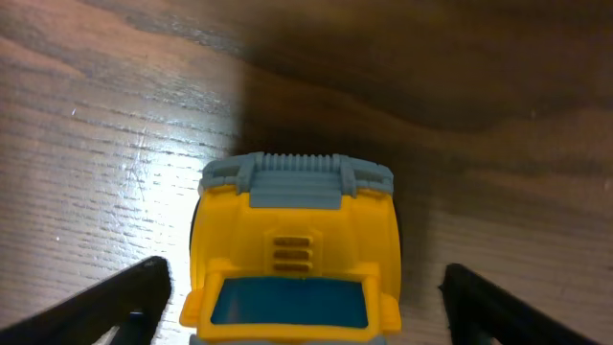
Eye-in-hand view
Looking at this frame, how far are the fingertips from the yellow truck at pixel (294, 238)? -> about 2.7 cm
